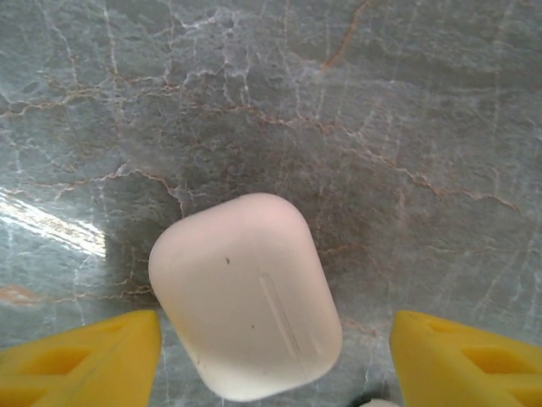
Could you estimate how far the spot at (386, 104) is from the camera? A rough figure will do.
about 0.10 metres
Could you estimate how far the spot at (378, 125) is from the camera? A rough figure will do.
about 0.10 metres
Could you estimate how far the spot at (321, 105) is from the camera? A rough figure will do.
about 0.09 metres
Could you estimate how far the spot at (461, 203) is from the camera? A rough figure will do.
about 0.11 metres
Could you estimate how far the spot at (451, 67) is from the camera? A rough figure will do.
about 0.09 metres
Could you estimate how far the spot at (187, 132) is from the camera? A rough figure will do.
about 0.09 metres
